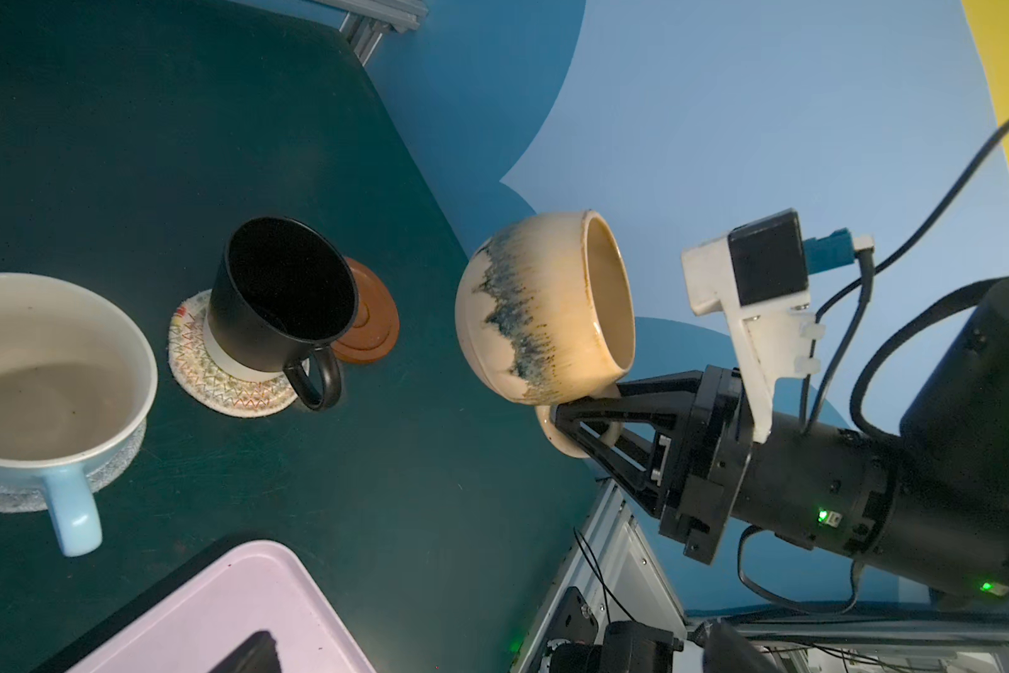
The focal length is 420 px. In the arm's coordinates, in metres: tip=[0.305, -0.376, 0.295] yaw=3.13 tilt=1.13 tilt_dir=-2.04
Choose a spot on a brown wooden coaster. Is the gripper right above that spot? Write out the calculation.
Brown wooden coaster: at (374, 320)
Going straight down, the gripper lands at: (191, 638)
Offset right in the picture ≈ 0.088 m
Offset up in the picture ≈ 0.272 m
Picture right, in the arm's axes = (cos(yaw), sin(yaw)) = (cos(3.13), sin(3.13)) = (-1.000, 0.012)
Picture up, in the arm's axes = (-sin(yaw), cos(yaw)) = (-0.012, -1.000)
Move = offset right * picture right + offset up * picture up = 0.088 * (-1.000, 0.012) + 0.272 * (-0.012, -1.000) = (-0.091, -0.271) m
Goal = tip + move = (0.305, -0.376) + (-0.091, -0.271) = (0.214, -0.647) m
Distance to move = sqrt((-0.091)^2 + (-0.271)^2) = 0.286 m
Lined up (within 0.02 m)? 0.286 >= 0.02, so no
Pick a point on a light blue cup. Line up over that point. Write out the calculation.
Light blue cup: at (19, 383)
Going straight down, the gripper lands at: (191, 638)
Offset right in the picture ≈ -0.124 m
Offset up in the picture ≈ 0.127 m
Picture right, in the arm's axes = (cos(yaw), sin(yaw)) = (cos(3.13), sin(3.13)) = (-1.000, 0.012)
Picture up, in the arm's axes = (-sin(yaw), cos(yaw)) = (-0.012, -1.000)
Move = offset right * picture right + offset up * picture up = -0.124 * (-1.000, 0.012) + 0.127 * (-0.012, -1.000) = (0.122, -0.128) m
Goal = tip + move = (0.305, -0.376) + (0.122, -0.128) = (0.427, -0.504) m
Distance to move = sqrt(0.122^2 + (-0.128)^2) = 0.177 m
Lined up before the move (within 0.02 m)? 0.177 >= 0.02, so no
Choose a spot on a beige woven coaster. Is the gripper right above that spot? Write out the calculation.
Beige woven coaster: at (223, 389)
Going straight down, the gripper lands at: (191, 638)
Offset right in the picture ≈ -0.024 m (as if seen from straight overhead; perspective puts the point's pixel right of the landing spot)
Offset up in the picture ≈ 0.159 m
Picture right, in the arm's axes = (cos(yaw), sin(yaw)) = (cos(3.13), sin(3.13)) = (-1.000, 0.012)
Picture up, in the arm's axes = (-sin(yaw), cos(yaw)) = (-0.012, -1.000)
Move = offset right * picture right + offset up * picture up = -0.024 * (-1.000, 0.012) + 0.159 * (-0.012, -1.000) = (0.022, -0.159) m
Goal = tip + move = (0.305, -0.376) + (0.022, -0.159) = (0.327, -0.535) m
Distance to move = sqrt(0.022^2 + (-0.159)^2) = 0.161 m
Lined up (within 0.02 m)? 0.161 >= 0.02, so no
